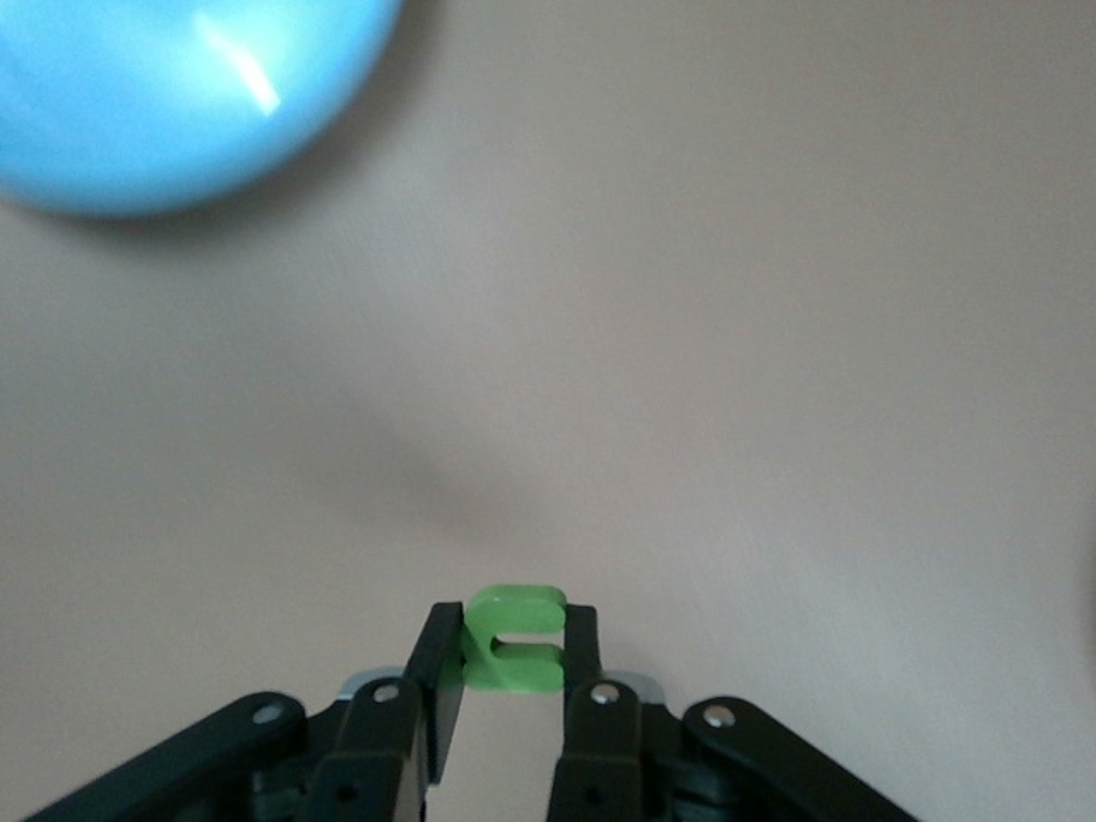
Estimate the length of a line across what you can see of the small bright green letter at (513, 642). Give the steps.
Real span ≈ 2.4 cm
Edges: (511, 690), (516, 585)
Span in pixels = √((516 − 511)² + (690 − 585)²) = 105 px
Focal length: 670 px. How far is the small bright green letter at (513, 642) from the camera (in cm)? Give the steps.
Distance from the camera = focal length × real span / span in pixels = 670 × 2.4 / 105 = 15.3 cm
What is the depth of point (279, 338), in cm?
23.1
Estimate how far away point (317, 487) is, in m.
0.230
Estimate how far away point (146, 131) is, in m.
0.218
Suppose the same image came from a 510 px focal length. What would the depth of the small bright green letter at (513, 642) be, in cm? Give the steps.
Distance from the camera = focal length × real span / span in pixels = 510 × 2.4 / 105 = 11.7 cm
